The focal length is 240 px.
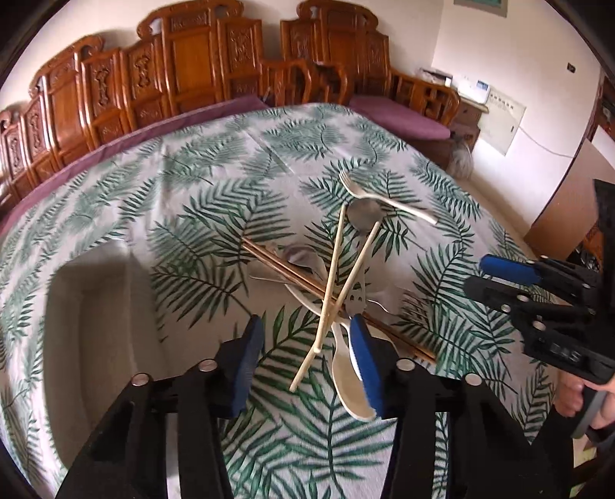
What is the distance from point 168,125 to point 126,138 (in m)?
0.223

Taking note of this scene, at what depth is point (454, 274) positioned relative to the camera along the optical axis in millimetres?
239

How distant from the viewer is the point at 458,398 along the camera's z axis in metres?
0.062

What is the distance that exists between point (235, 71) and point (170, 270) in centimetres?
111.9

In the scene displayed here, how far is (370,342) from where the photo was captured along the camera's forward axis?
0.097m

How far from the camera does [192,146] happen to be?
38.5 centimetres

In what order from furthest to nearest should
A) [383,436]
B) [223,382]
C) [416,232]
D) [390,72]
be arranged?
[390,72]
[416,232]
[383,436]
[223,382]

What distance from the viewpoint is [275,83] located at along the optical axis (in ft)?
2.550

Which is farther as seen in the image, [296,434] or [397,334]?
[397,334]

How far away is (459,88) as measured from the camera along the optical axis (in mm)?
1091

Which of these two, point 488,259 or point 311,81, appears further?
point 311,81

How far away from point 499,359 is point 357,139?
17.60 inches

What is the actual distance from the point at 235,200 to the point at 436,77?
173.4 centimetres

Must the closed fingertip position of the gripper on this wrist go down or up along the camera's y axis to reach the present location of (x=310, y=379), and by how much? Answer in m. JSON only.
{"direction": "down", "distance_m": 0.057}

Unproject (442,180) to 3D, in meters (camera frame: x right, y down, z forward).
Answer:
(0.251, -0.151, 0.370)

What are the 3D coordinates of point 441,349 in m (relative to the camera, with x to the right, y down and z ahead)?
(0.126, 0.083, 0.185)

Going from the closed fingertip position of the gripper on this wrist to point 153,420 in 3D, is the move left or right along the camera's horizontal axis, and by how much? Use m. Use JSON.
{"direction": "left", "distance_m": 0.050}

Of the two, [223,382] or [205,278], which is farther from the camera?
[205,278]

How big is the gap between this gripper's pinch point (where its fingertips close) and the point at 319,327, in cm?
4.0

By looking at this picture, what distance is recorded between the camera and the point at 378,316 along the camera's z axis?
0.671 feet

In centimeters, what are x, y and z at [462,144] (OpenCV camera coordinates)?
(108.1, -81.3, 123.1)

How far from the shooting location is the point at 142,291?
6.77 inches

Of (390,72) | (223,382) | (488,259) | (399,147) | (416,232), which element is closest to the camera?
(223,382)

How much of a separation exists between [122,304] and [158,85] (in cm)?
111.8

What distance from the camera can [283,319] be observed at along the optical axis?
0.198 metres

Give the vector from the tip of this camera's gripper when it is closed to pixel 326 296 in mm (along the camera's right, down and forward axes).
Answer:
(16, -7, 59)

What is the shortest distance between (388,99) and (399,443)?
60.76 inches
